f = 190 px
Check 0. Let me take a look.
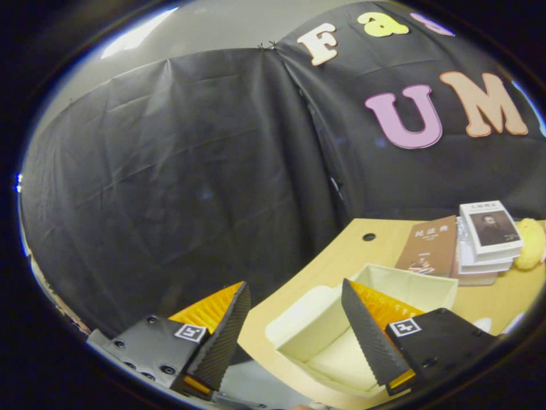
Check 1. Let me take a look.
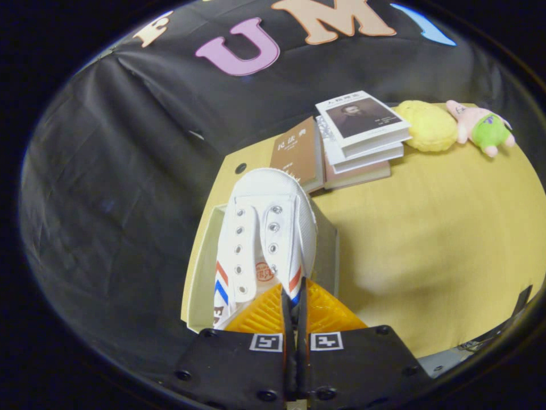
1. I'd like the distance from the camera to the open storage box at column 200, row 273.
In camera coordinates, the open storage box at column 200, row 273 has a depth of 0.258 m.
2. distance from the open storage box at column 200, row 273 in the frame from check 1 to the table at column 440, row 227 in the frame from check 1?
Measured in 3D, the distance from the open storage box at column 200, row 273 in the frame from check 1 to the table at column 440, row 227 in the frame from check 1 is 0.422 m.
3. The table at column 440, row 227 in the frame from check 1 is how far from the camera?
The camera is separated from the table at column 440, row 227 in the frame from check 1 by 0.235 m.
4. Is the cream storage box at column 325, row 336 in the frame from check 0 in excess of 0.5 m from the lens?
no
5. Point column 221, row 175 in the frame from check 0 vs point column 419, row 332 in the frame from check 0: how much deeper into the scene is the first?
How much farther point column 221, row 175 in the frame from check 0 is than point column 419, row 332 in the frame from check 0 from the camera: 0.767 m.
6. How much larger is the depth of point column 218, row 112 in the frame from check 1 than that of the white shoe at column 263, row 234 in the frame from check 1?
The depth of point column 218, row 112 in the frame from check 1 exceeds that of the white shoe at column 263, row 234 in the frame from check 1 by 0.573 m.
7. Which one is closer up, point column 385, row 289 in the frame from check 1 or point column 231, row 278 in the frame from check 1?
Checking point column 385, row 289 in the frame from check 1 against point column 231, row 278 in the frame from check 1, the one with less depth is point column 231, row 278 in the frame from check 1.
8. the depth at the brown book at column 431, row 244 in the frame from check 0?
The depth of the brown book at column 431, row 244 in the frame from check 0 is 0.380 m.
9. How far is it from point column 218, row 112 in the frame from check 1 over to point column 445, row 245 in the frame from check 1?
The estimated distance from point column 445, row 245 in the frame from check 1 to point column 218, row 112 in the frame from check 1 is 0.924 m.
